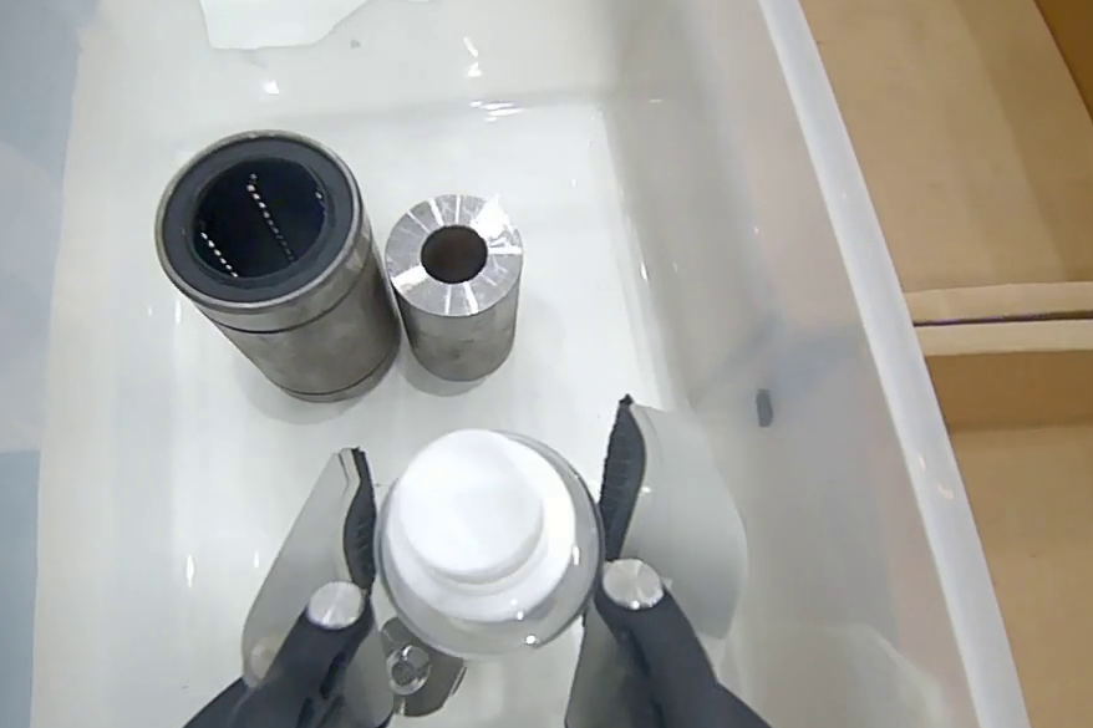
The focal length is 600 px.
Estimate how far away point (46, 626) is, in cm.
18.8
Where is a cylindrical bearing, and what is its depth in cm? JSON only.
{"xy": [264, 233], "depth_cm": 17.2}
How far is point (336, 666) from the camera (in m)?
0.080
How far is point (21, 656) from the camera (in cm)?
18.2
